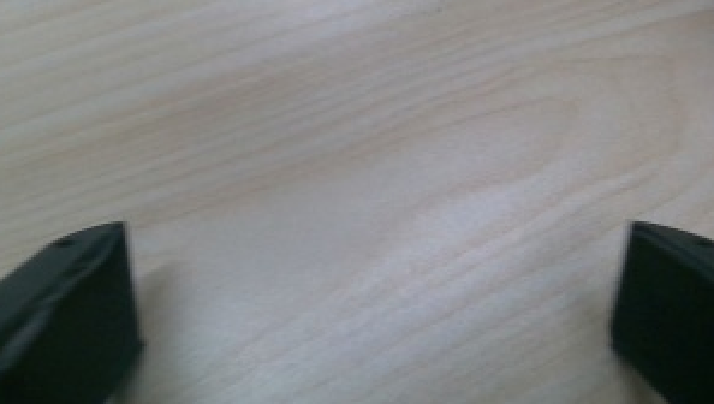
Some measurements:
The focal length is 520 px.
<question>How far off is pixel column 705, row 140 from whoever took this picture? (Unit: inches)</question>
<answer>4.9 in</answer>
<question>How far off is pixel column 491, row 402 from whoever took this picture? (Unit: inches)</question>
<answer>3.7 in</answer>
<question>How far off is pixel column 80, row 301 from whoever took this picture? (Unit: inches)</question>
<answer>2.6 in</answer>
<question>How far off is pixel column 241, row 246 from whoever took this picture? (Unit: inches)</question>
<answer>4.1 in</answer>
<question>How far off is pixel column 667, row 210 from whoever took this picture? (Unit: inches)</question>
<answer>4.5 in</answer>
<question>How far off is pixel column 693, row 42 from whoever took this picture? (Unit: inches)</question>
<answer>5.5 in</answer>
